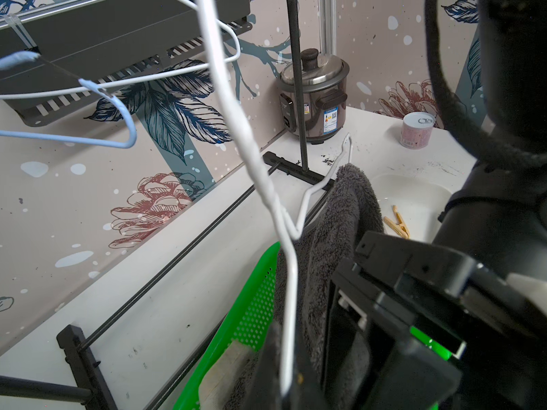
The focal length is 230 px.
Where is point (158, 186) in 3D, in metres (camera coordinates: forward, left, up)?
(0.616, 0.299, 0.045)

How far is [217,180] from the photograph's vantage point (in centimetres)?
73.4

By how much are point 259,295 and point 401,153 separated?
0.521 m

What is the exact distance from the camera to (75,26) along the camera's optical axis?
365 mm

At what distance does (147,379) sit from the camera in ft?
1.298

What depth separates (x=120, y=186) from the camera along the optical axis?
554 mm

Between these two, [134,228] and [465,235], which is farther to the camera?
[134,228]

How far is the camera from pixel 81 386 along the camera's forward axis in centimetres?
38.9

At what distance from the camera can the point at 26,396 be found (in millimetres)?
301

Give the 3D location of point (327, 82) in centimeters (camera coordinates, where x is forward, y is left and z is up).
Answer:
(58.8, -14.2, 29.9)

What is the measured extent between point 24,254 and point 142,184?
0.803 feet

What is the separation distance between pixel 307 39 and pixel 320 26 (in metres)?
0.069

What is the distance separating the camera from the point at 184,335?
16.91 inches

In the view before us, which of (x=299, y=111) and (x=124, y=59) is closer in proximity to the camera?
(x=124, y=59)

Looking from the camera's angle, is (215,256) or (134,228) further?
(134,228)

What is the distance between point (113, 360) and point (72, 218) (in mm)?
289

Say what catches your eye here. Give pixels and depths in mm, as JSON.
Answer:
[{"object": "sticker", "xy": [330, 120], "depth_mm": 647}, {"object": "rice cooker", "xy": [313, 76], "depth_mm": 595}]

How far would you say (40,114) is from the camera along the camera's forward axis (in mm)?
310
